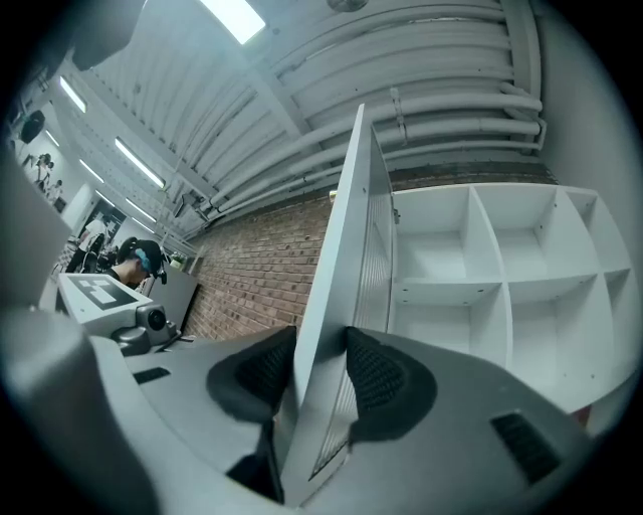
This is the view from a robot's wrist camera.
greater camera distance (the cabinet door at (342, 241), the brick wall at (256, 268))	the brick wall
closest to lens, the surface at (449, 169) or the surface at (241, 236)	the surface at (449, 169)
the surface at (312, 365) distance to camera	7.9 centimetres
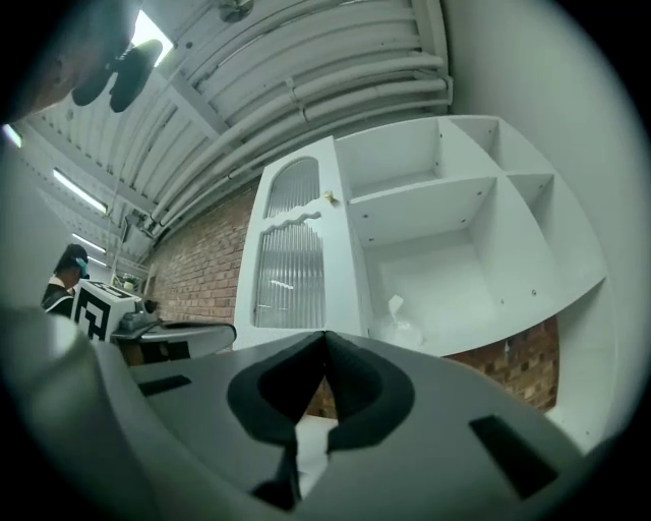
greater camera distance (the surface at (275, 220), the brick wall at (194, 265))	the brick wall at (194, 265)
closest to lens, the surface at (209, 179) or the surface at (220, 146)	the surface at (220, 146)
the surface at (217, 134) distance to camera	89.3 centimetres
